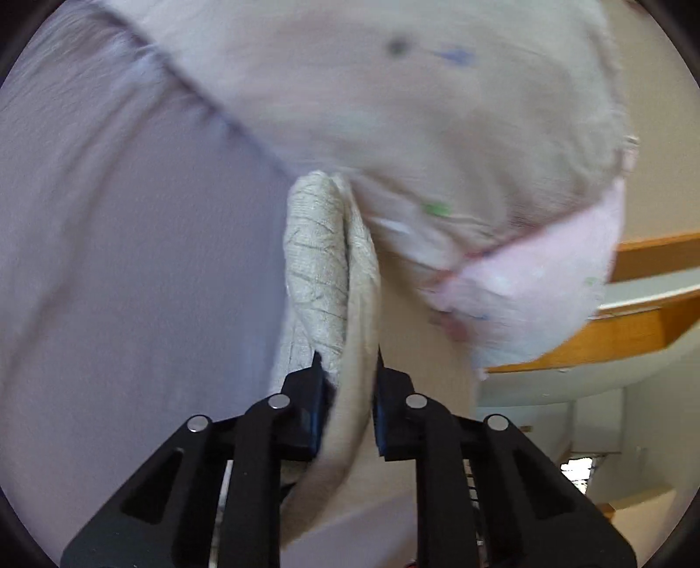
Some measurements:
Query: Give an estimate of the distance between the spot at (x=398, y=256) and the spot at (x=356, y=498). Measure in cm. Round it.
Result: Approximately 23 centimetres.
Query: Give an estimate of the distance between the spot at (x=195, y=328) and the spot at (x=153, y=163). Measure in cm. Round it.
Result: Approximately 9 centimetres.
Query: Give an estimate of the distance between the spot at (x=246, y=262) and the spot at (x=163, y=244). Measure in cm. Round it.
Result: Approximately 5 centimetres.
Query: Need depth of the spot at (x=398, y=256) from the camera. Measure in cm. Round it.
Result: Roughly 26 centimetres from the viewpoint.
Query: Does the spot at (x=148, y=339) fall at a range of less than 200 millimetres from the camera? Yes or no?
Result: Yes
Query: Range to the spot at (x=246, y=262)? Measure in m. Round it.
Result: Depth: 0.14 metres.
